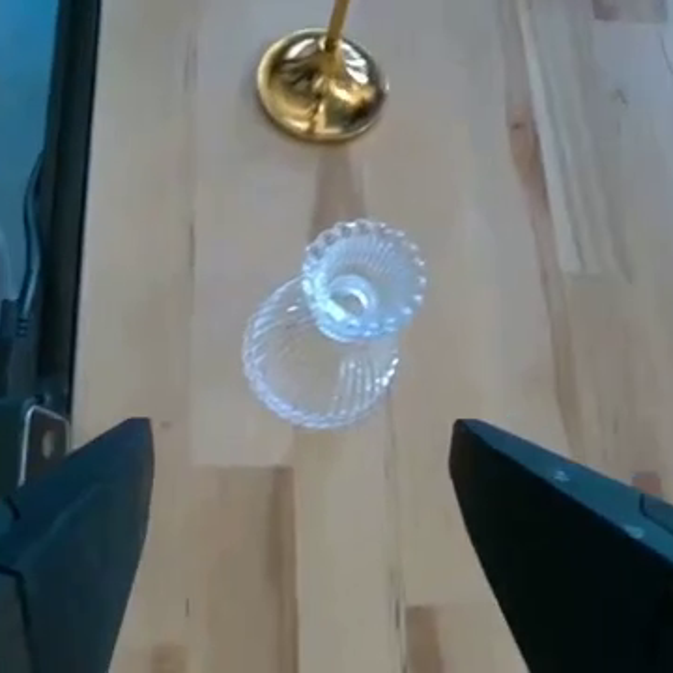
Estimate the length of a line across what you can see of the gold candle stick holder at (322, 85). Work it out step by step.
Real size ≈ 6.3 cm
Opposite edges: (263, 106), (370, 58)
Size in the image = sqrt((370 - 263)^2 + (106 - 58)^2) = 117 px
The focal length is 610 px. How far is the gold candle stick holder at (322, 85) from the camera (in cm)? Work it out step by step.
Depth = focal length * real size / size in the image = 610 * 6.3 / 117 = 32.8 cm
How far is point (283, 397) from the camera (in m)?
0.269
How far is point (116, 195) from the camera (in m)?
0.292
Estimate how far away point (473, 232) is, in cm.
29.7
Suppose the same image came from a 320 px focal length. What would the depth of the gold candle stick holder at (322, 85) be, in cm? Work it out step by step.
Depth = focal length * real size / size in the image = 320 * 6.3 / 117 = 17.2 cm
